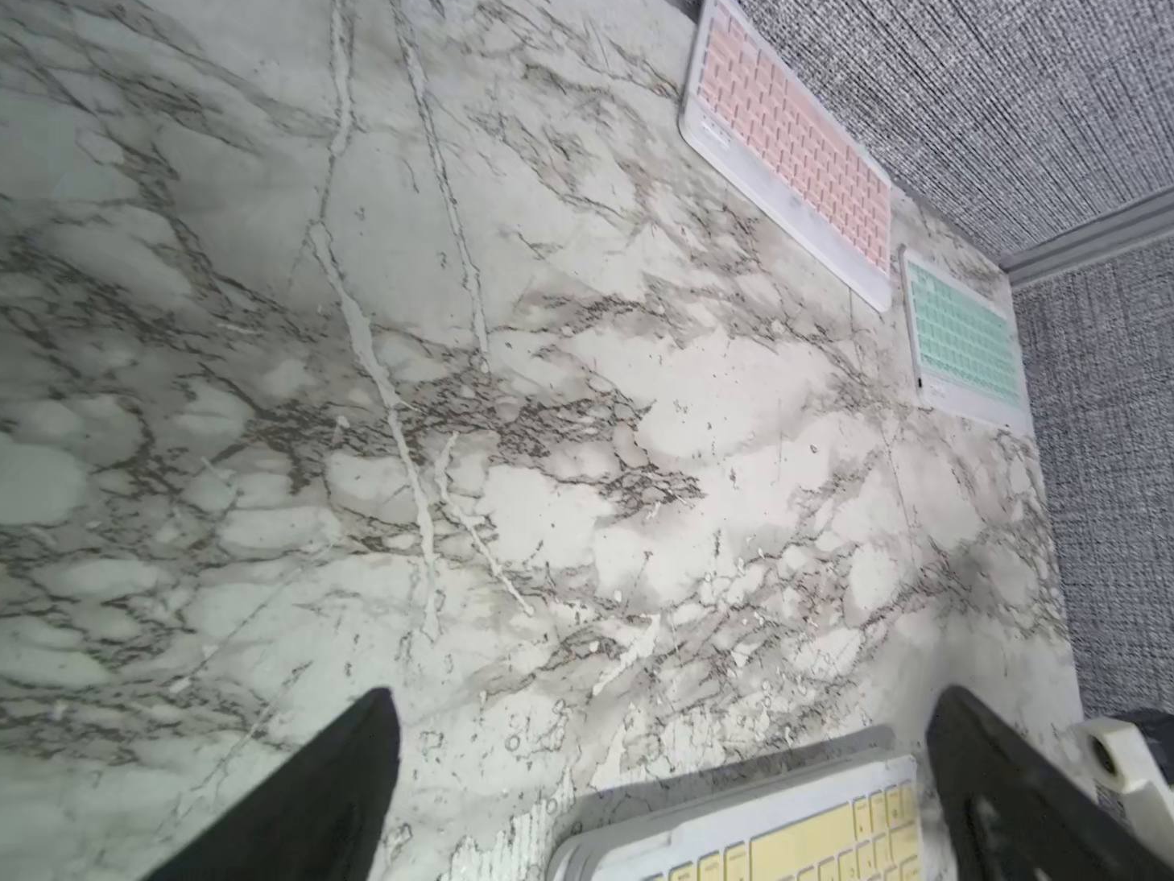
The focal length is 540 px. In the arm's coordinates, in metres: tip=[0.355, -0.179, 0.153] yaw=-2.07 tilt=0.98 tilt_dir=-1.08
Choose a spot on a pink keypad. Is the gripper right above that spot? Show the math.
Pink keypad: at (750, 90)
Going straight down, the gripper lands at: (415, 645)
Error right in the image ≈ 0.196 m
Error up in the image ≈ 0.356 m
Image right, in the arm's axes = (cos(yaw), sin(yaw)) = (cos(-2.07), sin(-2.07)) = (-0.479, -0.878)
Image up, in the arm's axes = (-sin(yaw), cos(yaw)) = (0.878, -0.479)
Move = error right × image right + error up × image up = 0.196 × (-0.479, -0.878) + 0.356 × (0.878, -0.479) = (0.219, -0.343) m
Goal = tip + move = (0.355, -0.179) + (0.219, -0.343) = (0.574, -0.522) m
Distance to move = √(0.219² + (-0.343)²) = 0.407 m
Lined up (within 0.02 m)? 0.407 ≥ 0.02, so no
